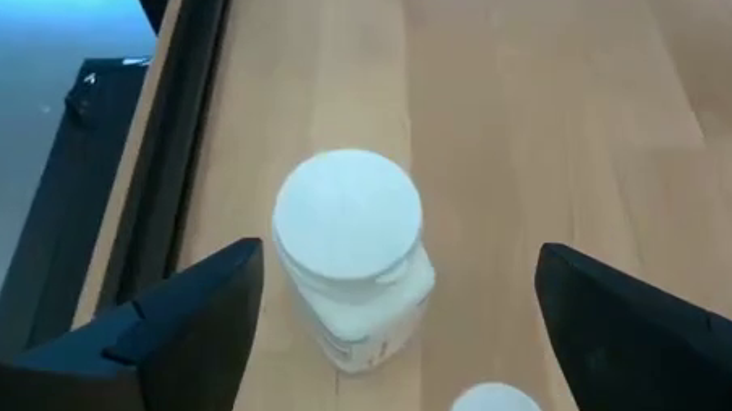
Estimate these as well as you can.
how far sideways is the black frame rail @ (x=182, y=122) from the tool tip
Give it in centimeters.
left 8.9 centimeters
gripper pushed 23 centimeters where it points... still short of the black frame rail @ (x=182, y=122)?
no
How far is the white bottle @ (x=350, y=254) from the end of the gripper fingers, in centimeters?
2.4 centimeters
